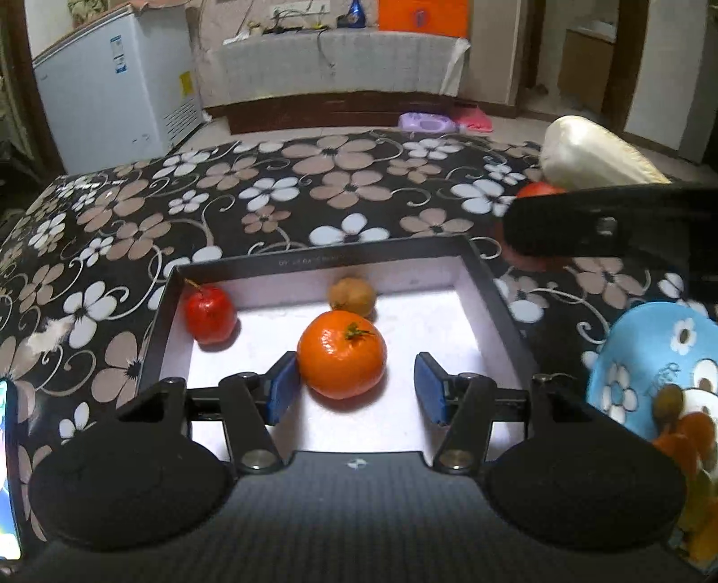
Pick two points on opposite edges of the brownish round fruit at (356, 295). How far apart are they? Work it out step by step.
Physical size ~ 2.7 cm
Endpoints: (329, 288), (376, 301)
Size in pixels = sqrt((376 - 329)**2 + (301 - 288)**2) = 49 px
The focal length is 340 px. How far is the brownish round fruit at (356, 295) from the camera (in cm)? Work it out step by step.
Distance from the camera = focal length * physical size / size in pixels = 340 * 2.7 / 49 = 18.7 cm
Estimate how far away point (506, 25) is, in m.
1.37
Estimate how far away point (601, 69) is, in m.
1.80
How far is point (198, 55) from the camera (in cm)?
150.0
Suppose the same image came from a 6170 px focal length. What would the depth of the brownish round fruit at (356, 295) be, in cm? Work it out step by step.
Distance from the camera = focal length * physical size / size in pixels = 6170 * 2.7 / 49 = 340.0 cm
